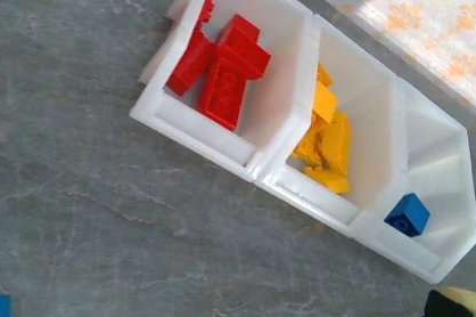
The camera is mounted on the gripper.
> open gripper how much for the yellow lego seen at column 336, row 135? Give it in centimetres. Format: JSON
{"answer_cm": 2.9}
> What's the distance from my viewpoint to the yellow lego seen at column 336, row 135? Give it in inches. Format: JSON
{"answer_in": 17.6}
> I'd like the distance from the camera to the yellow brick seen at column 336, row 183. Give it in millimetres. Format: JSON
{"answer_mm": 428}
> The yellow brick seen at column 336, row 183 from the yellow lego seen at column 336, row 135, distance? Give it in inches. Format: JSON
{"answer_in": 2.0}
